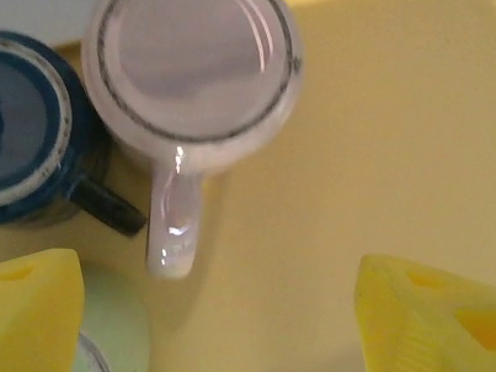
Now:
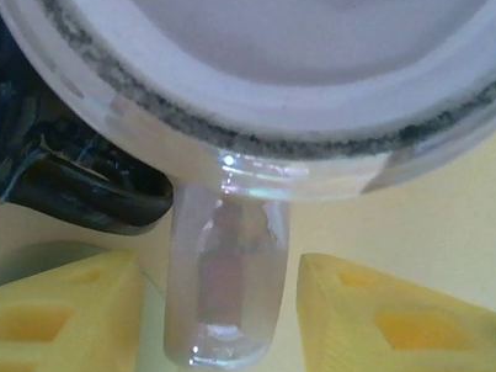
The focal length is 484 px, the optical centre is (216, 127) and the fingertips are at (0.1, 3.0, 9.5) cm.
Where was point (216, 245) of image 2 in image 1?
[173, 194]
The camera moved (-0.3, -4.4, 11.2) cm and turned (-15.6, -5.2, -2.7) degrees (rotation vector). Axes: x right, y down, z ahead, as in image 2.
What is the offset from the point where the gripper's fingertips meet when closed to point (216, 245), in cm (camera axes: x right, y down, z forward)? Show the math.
Same point in image 1: (173, 194)
Lens distortion: small
Corrected for the turn = (173, 194) rotated by (15.6, 5.2, 2.7) degrees = (217, 60)
Parallax in y = 60 − 245 = -185 px
Pixels from centre = 60 − 127 = -67 px
Depth = (focal length × move down − pixels from centre × move ahead) / parallax = (484 × (-4.4) − (-67) × 11.2) / (-185) = (-2129.6 − (-750.4)) / (-185) = -1379.2 / (-185) = 7.5 cm
Right of the camera = (x − centre x) × depth / focal length = (216 − 216) × 7.5 / 484 = 0.0 cm
Down from the camera = (y − centre y) × depth / focal length = (245 − 127) × 7.5 / 484 = 1.8 cm
From the fingertips = (right, down, depth) − fingertips = (0.0, 1.8, 7.5) − (0.1, 3.0, 9.5) = (-0.1, -1.2, -2.0) cm
Would the fingertips close on that exact spot? no
